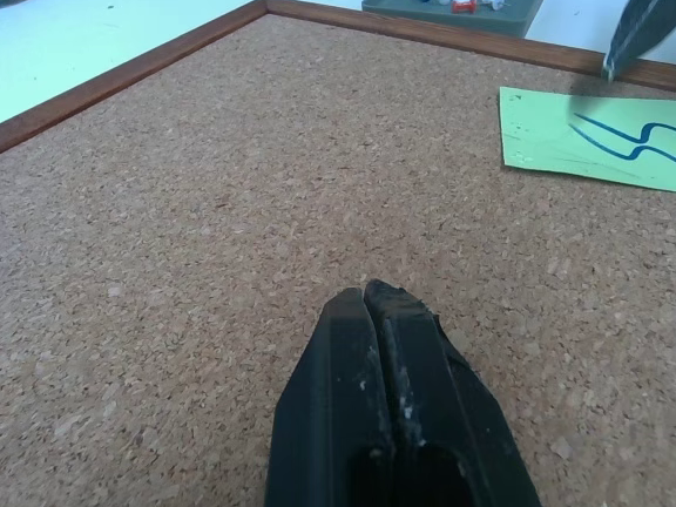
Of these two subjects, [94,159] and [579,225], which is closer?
[579,225]

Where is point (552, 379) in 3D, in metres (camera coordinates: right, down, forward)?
(0.044, 0.026, 0.096)

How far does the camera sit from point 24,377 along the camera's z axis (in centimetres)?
10.3

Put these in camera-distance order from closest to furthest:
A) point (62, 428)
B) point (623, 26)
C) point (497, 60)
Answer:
point (62, 428), point (623, 26), point (497, 60)

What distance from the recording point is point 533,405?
92 millimetres

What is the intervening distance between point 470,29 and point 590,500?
0.643ft

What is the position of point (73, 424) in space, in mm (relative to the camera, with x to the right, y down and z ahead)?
(-56, 36, 95)

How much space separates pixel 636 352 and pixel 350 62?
0.524 feet

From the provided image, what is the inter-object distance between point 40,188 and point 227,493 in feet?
0.411

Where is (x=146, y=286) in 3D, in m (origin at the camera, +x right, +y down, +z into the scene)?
(-0.050, 0.009, 0.120)

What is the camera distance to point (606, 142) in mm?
150

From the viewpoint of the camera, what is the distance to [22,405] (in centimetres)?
9.8

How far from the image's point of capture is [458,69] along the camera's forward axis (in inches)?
7.58

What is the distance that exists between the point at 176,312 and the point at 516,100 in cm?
14.0

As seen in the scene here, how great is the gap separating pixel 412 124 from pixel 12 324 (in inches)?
5.35

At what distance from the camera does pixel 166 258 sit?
126 mm

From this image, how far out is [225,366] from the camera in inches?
4.03

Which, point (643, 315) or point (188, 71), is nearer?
point (643, 315)

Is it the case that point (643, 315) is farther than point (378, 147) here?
No

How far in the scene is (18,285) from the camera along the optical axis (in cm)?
12.3

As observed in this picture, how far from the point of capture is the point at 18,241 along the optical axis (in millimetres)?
135

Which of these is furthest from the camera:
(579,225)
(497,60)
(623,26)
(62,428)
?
(497,60)

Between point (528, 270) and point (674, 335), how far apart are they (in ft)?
0.108
